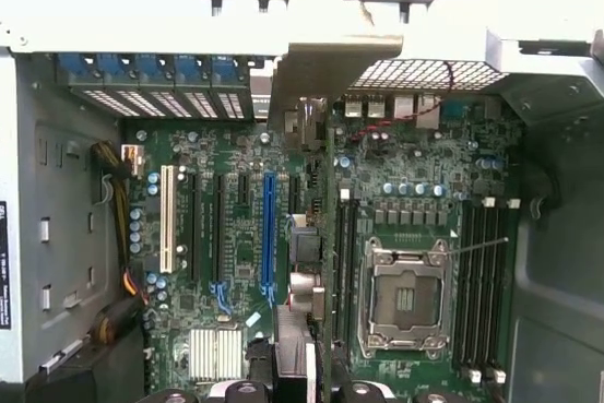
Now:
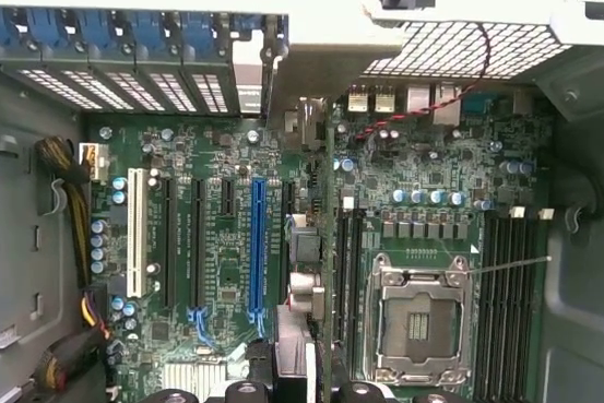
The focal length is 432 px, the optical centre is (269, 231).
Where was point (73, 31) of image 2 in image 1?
[128, 62]
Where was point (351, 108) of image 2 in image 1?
[347, 114]
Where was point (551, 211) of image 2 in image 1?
[517, 201]
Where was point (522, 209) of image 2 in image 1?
[493, 199]
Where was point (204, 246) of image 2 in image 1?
[224, 230]
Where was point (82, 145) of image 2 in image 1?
[124, 146]
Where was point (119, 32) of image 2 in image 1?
[162, 62]
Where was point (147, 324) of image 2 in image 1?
[176, 296]
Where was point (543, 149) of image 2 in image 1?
[513, 147]
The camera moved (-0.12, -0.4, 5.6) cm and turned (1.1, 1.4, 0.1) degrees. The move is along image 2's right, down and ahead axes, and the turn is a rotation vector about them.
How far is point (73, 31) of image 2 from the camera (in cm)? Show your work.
Same point in image 1: (128, 62)
Lens distortion: small
With the camera's turn undone = (128, 62) rotated by (-1.1, -1.4, -0.1) degrees = (117, 70)
Shift in x = 117 - 73 = 44 px
Pixels from centre = 117 - 269 = -152 px
Depth = (focal length × move right - pixels from centre × move ahead) / shift = (432 × (-0.12) - (-152) × 5.6) / 44 = (-51.84 - (-851.2)) / 44 = 799.36 / 44 = 18.2 cm
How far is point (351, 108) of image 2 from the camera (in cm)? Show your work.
Same point in image 1: (347, 114)
Lens distortion: small
With the camera's turn undone = (347, 114) rotated by (-1.1, -1.4, -0.1) degrees = (336, 123)
Shift in x = 336 - 351 = -15 px
Pixels from centre = 336 - 269 = 67 px
Depth = (focal length × move right - pixels from centre × move ahead) / shift = (432 × (-0.12) - 67 × 5.6) / (-15) = (-51.84 - 375.2) / (-15) = -427.04 / (-15) = 28.5 cm
